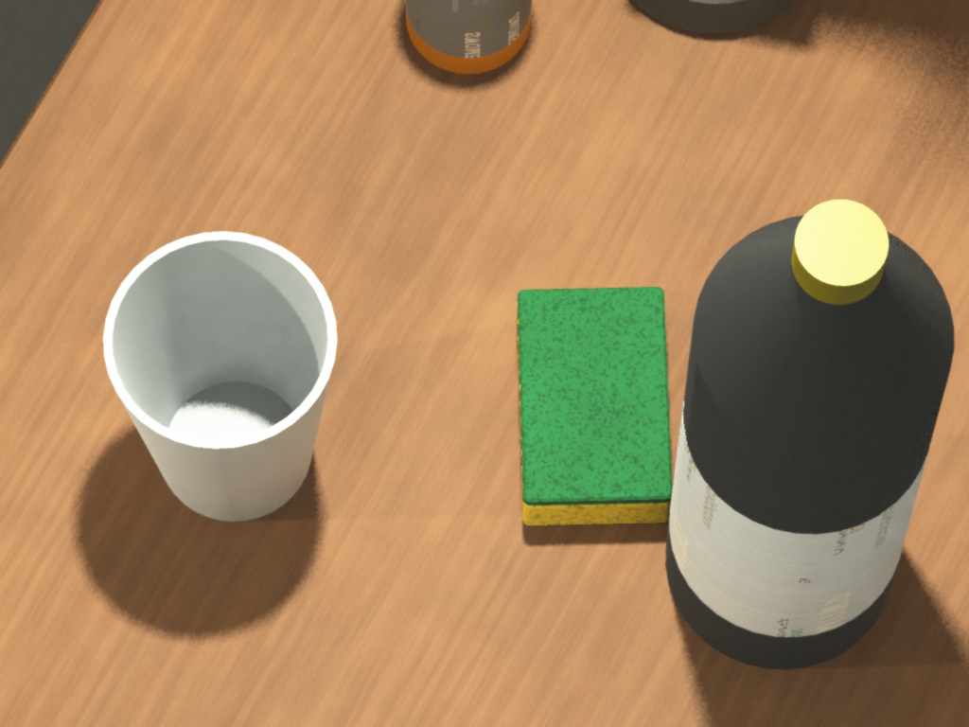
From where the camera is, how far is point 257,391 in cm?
175.0

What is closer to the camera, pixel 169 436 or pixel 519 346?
pixel 169 436

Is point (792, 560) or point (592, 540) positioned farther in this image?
point (592, 540)

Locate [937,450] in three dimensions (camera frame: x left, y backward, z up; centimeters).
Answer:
(-17.6, -174.6, -3.4)

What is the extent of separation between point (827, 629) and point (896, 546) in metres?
0.053

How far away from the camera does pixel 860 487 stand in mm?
1531

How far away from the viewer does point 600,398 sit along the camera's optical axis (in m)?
1.722

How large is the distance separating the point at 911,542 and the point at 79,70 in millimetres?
383

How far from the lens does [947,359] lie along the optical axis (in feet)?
4.943

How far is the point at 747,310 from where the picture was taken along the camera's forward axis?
58.41 inches

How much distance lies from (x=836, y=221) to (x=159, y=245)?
412 mm

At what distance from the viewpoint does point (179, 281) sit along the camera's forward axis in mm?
1673

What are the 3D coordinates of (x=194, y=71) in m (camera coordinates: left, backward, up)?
(0.116, -1.805, 0.117)

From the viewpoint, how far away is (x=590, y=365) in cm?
172.7

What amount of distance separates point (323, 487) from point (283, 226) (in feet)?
0.364

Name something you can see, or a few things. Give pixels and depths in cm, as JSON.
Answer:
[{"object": "bottle", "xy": [804, 434], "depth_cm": 149.2}]

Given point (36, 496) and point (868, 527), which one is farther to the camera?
point (36, 496)

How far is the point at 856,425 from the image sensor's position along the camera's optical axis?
4.886ft
